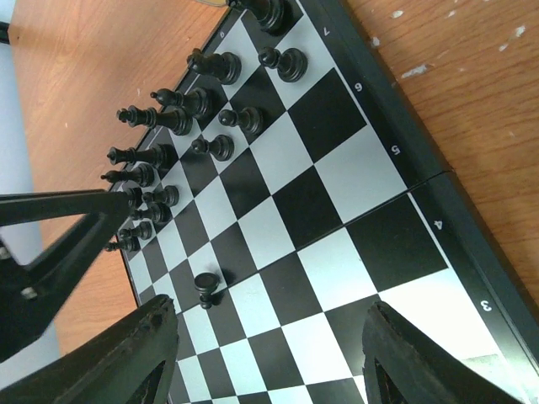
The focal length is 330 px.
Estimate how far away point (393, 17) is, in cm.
14.2
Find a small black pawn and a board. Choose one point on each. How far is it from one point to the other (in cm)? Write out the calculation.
Small black pawn: pixel (290, 63), depth: about 15.1 cm
Board: pixel (335, 212), depth: about 15.1 cm
Offset in the image plane: about 7.2 cm
Depth offset = 15.1 - 15.1 = 0.0 cm
Distance = sqrt(offset in the image plane^2 + depth offset^2) = sqrt(7.2^2 + 0.0^2) = 7.2 cm
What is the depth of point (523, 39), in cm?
11.4
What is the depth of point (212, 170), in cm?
20.8
